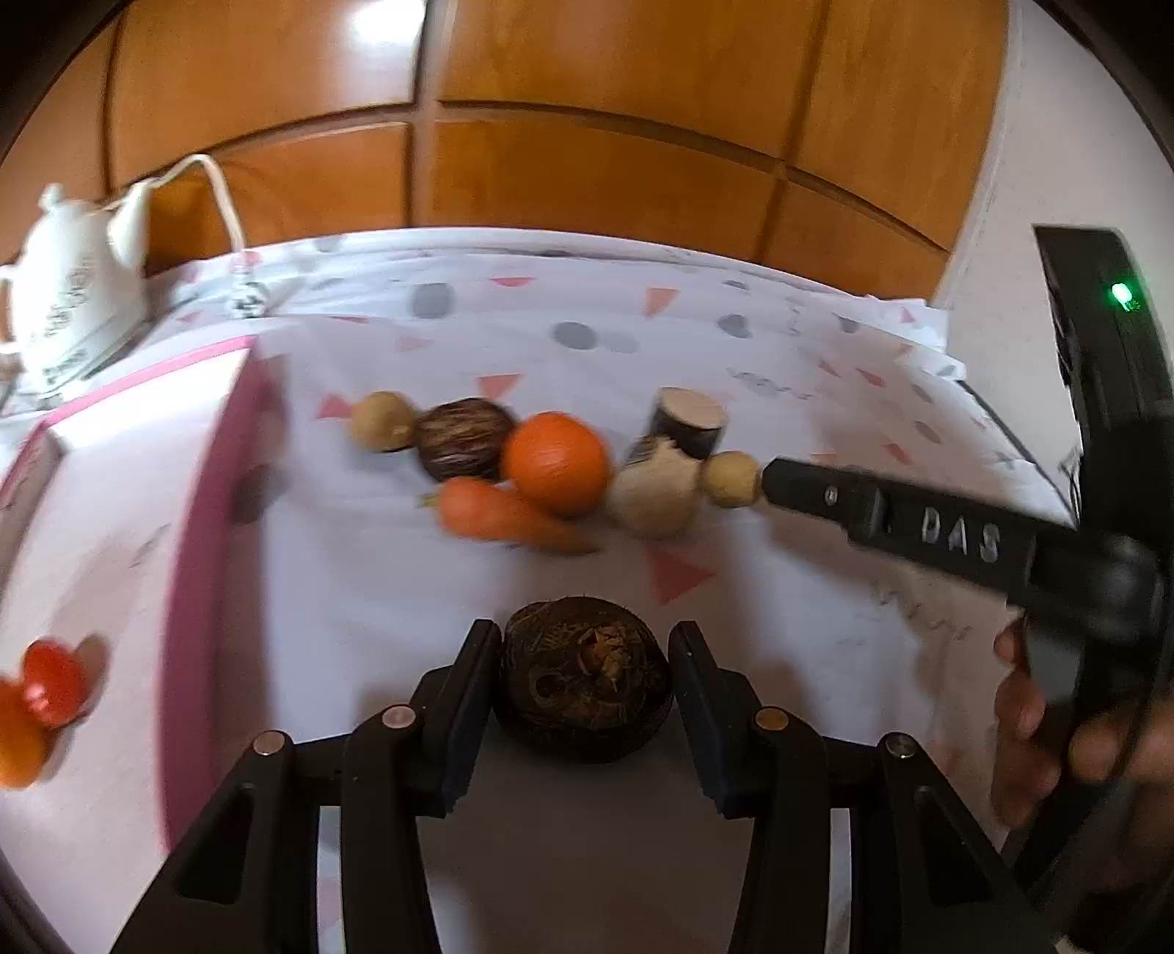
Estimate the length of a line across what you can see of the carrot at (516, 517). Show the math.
True size ≈ 1.6 cm
Opposite edges: (512, 544), (520, 496)
Size in the image = √((520 - 512)² + (544 - 496)²) = 49 px
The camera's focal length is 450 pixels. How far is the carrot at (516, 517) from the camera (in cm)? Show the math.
Distance from the camera = focal length × true size / size in the image = 450 × 1.6 / 49 = 14.7 cm
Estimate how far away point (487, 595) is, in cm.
14.0
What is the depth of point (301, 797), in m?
0.06
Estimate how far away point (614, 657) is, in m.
0.10
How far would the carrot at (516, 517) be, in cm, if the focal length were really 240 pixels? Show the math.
Distance from the camera = focal length × true size / size in the image = 240 × 1.6 / 49 = 7.8 cm
